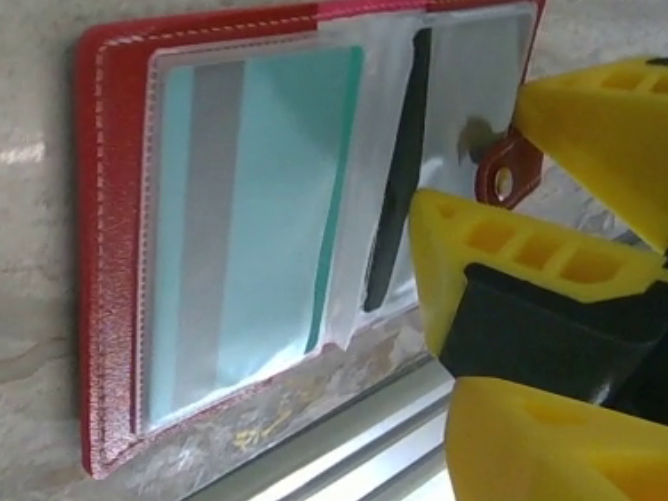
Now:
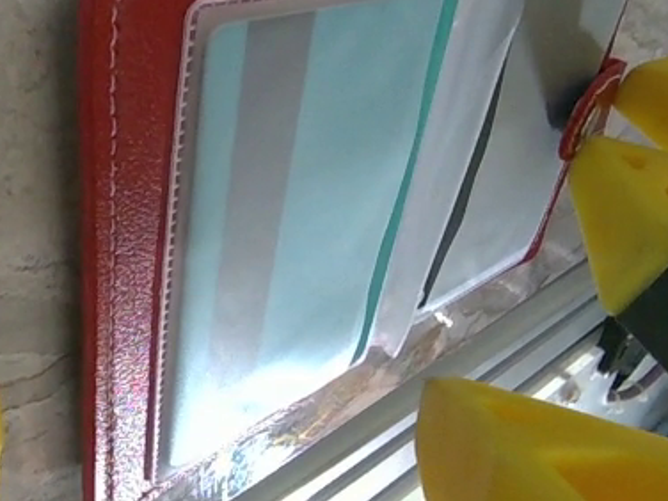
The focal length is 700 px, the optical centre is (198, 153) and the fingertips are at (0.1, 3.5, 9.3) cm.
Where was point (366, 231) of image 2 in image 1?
[306, 233]
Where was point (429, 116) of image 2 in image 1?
[350, 145]
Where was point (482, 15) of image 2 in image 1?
[389, 66]
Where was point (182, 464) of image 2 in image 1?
[161, 421]
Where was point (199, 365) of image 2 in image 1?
[171, 338]
